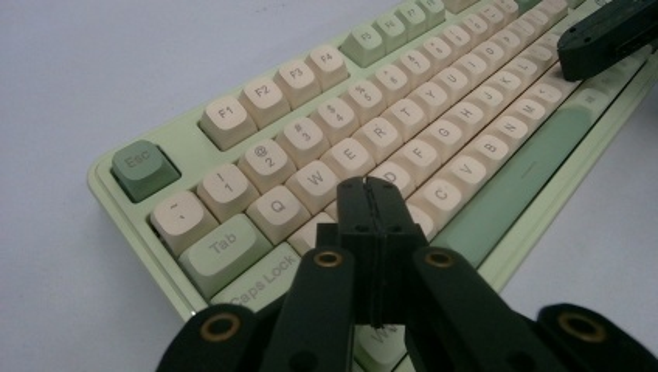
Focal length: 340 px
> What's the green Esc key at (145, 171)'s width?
roughly 1.9 cm
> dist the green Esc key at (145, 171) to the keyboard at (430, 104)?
roughly 12.6 cm
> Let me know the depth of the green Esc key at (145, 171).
roughly 12.2 cm
